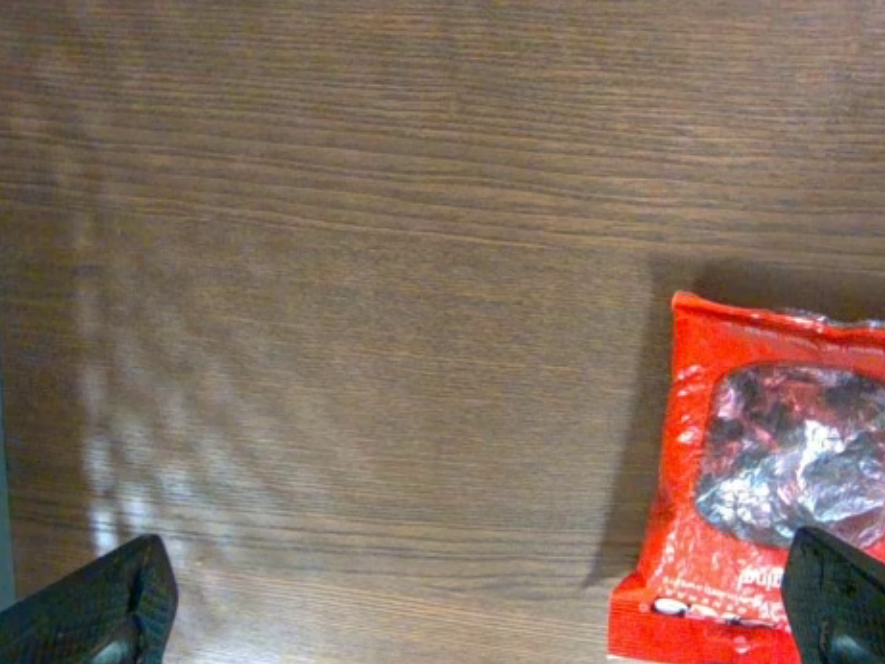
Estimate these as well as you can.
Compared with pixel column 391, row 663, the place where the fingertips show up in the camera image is higher.
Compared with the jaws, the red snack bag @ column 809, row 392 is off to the right.
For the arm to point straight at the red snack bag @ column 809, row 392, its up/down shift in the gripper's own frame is 2 inches down.
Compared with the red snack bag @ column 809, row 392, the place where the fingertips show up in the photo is lower.
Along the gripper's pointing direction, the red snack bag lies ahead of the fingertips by 5 inches.
